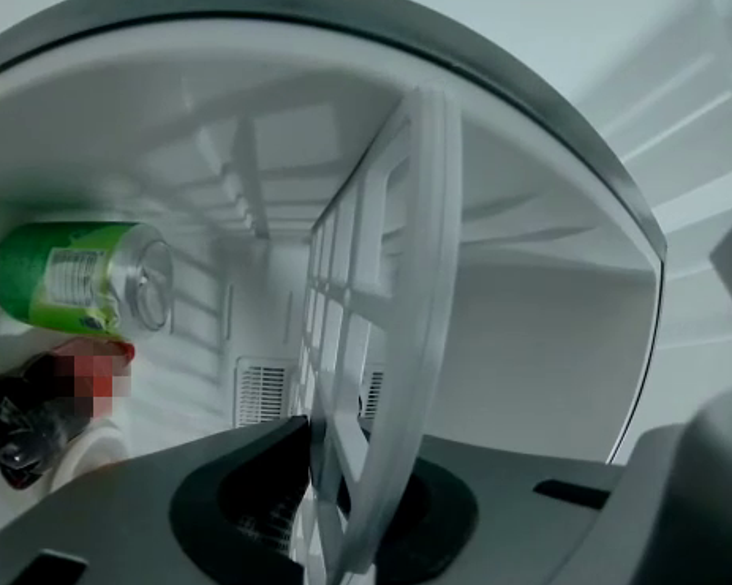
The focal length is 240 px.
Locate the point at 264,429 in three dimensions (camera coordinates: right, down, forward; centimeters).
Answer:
(-3.7, 5.3, 7.8)

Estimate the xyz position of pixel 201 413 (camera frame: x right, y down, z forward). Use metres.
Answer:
(-0.178, 0.137, 0.207)

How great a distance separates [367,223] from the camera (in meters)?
0.08

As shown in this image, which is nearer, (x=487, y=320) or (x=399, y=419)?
(x=399, y=419)

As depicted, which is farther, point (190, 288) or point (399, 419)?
point (190, 288)

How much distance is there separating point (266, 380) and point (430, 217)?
0.806 ft

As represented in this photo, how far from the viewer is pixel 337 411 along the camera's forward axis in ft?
0.27

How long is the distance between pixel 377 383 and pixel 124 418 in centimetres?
28.7

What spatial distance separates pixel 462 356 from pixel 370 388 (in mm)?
107

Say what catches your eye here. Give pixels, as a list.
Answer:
- green can (73, 275)

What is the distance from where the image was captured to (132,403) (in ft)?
0.56

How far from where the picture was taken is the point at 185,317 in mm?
195

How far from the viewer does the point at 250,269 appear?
205mm

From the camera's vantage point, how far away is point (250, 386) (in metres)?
0.23

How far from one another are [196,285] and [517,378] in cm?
31.1

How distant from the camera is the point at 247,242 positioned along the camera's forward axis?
196 millimetres

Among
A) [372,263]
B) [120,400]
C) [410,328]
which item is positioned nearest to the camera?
[410,328]

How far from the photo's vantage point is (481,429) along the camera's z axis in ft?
0.69
